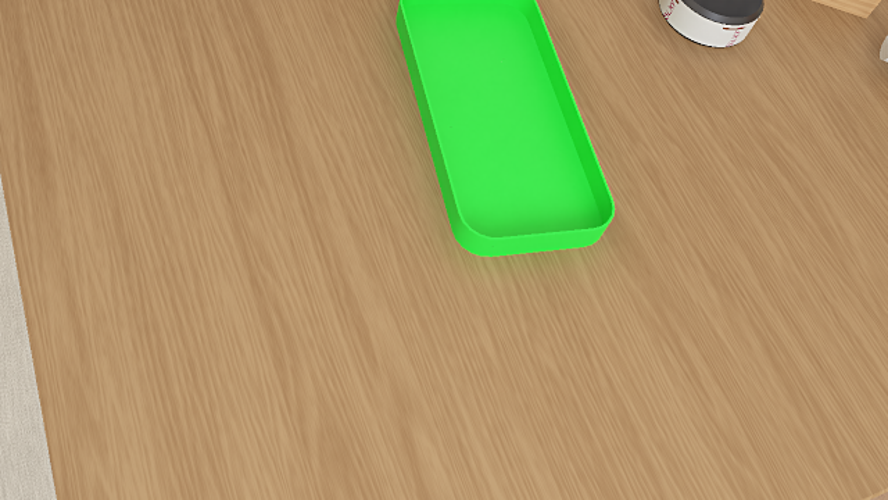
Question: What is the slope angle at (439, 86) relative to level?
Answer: about 0 degrees

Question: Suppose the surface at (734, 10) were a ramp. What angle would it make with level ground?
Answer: about 1 degree

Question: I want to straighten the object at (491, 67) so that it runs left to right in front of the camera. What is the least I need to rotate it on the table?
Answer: about 77 degrees

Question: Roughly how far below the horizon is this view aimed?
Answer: about 57 degrees

